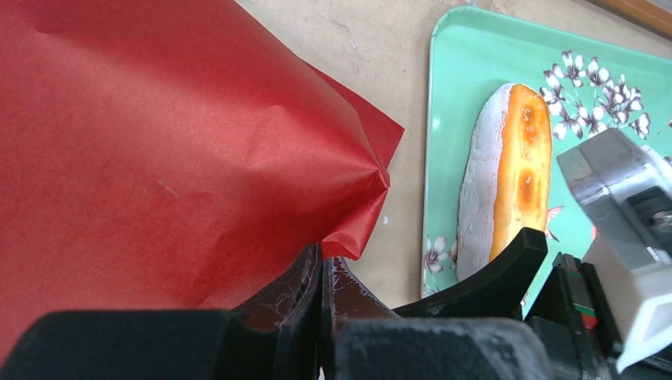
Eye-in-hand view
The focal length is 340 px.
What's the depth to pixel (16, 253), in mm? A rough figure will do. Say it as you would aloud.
Two hundred twenty-six millimetres.
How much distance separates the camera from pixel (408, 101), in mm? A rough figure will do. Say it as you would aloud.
Three hundred eleven millimetres.
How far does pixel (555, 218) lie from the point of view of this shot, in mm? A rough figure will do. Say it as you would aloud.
Three hundred sixty-two millimetres.
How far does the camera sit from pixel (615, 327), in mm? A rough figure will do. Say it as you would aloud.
One hundred twenty-one millimetres.
